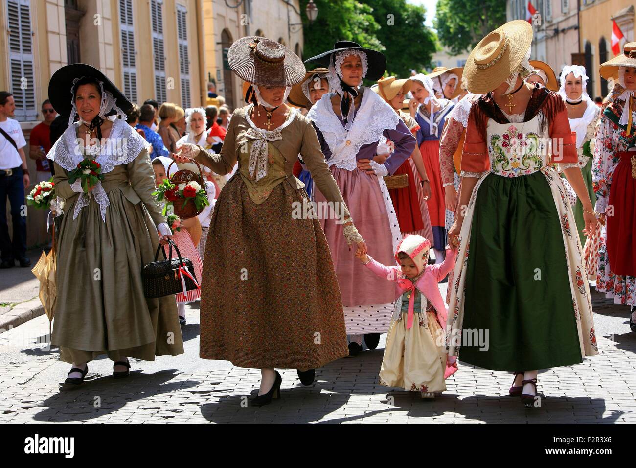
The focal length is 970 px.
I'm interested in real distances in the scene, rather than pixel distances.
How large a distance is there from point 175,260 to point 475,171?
2226 millimetres

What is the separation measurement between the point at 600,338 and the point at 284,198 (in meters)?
3.06

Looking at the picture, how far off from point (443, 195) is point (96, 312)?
19.8ft

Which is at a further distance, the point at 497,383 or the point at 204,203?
the point at 204,203

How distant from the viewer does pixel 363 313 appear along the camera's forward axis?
710 centimetres

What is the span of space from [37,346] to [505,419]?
176 inches

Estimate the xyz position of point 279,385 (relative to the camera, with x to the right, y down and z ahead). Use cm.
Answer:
(-24, 94, 599)

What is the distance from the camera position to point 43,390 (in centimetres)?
660

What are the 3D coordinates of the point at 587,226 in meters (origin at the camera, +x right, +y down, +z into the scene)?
(1.68, -0.05, 6.01)

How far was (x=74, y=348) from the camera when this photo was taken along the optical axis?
662 centimetres

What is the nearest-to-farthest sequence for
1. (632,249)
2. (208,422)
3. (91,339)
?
(208,422) → (91,339) → (632,249)

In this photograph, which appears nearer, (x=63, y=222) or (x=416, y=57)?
(x=63, y=222)

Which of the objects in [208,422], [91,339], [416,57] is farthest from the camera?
[416,57]

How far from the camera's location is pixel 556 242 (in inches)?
219

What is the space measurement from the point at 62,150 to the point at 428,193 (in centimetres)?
303

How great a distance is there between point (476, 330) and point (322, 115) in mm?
2229

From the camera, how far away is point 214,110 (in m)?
14.0

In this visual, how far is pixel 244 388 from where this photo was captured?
6.34 m

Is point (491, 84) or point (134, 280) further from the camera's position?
point (134, 280)

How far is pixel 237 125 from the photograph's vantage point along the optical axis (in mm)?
6055

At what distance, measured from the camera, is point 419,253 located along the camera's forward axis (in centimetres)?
605

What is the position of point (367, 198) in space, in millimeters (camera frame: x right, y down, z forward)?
(367, -266, 7145)

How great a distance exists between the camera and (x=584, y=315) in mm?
5664
